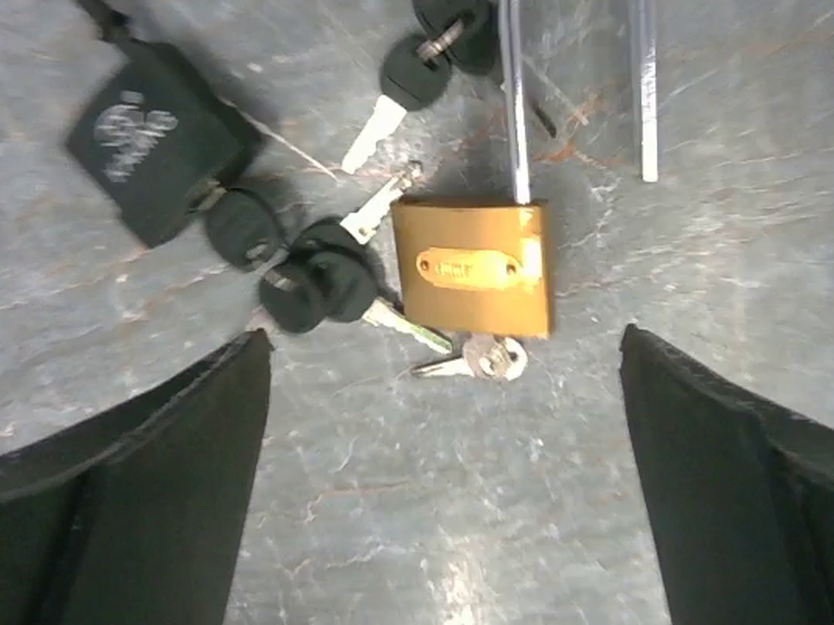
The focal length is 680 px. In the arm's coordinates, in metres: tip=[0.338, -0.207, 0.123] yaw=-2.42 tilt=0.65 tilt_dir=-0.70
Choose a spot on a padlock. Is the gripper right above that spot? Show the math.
Padlock: at (163, 145)
Where the gripper would land: (477, 265)
Error right in the image ≈ -0.103 m
Error up in the image ≈ 0.041 m
Image right, in the arm's axes = (cos(yaw), sin(yaw)) = (cos(-2.42), sin(-2.42)) = (-0.751, -0.661)
Image up, in the arm's axes = (-sin(yaw), cos(yaw)) = (0.661, -0.751)
Move = error right × image right + error up × image up = -0.103 × (-0.751, -0.661) + 0.041 × (0.661, -0.751) = (0.104, 0.037) m
Target = tip + move = (0.338, -0.207) + (0.104, 0.037) = (0.442, -0.170) m
Distance to move = √(0.104² + 0.037²) = 0.110 m
Lined up (within 0.02 m)? 0.110 ≥ 0.02, so no
